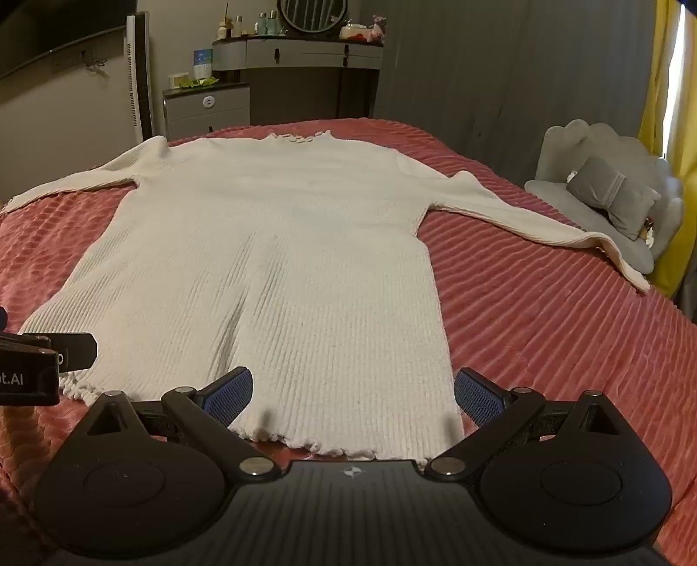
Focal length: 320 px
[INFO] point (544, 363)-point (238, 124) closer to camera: point (544, 363)
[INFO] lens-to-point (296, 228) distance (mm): 331
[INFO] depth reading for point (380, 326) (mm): 245
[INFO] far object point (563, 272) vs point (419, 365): point (563, 272)
